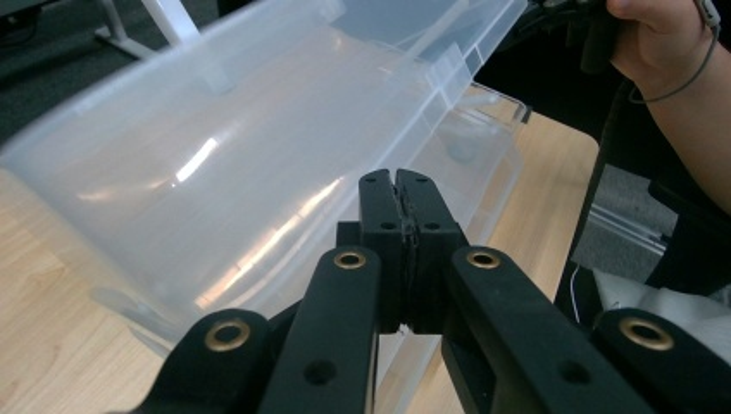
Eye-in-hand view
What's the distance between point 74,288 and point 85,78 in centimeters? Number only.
158.8
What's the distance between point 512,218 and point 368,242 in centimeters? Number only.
39.6
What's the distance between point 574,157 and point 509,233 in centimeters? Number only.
18.7
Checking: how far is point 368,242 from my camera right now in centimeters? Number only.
8.6
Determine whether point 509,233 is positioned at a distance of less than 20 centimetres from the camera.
nope
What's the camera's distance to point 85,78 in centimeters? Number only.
151.7
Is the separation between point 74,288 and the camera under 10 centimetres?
nope
